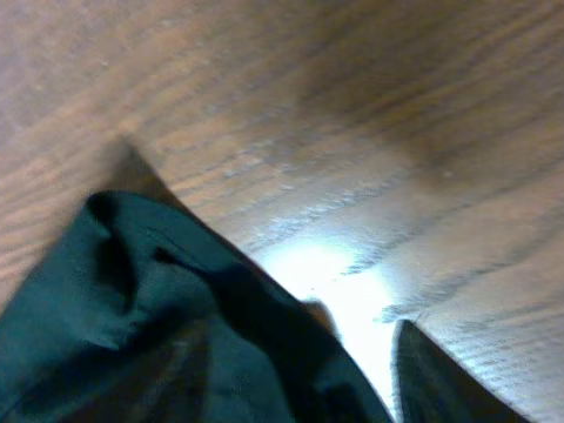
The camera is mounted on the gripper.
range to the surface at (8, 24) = 15.0 centimeters.
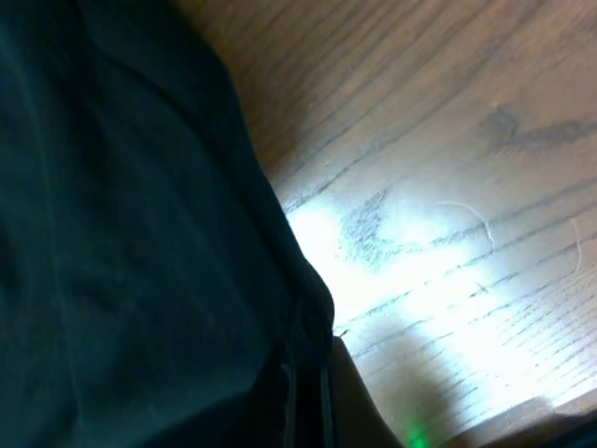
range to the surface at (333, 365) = 8.0 centimeters.
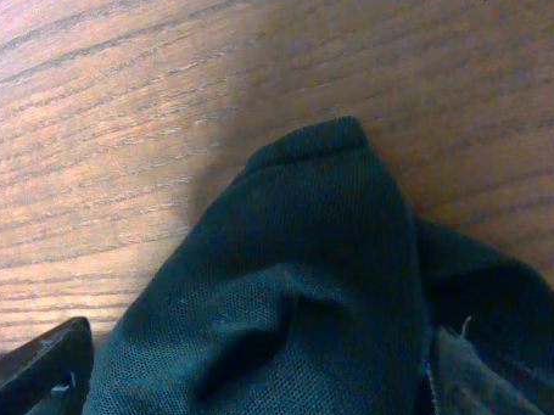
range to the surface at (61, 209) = 14.3 centimeters.
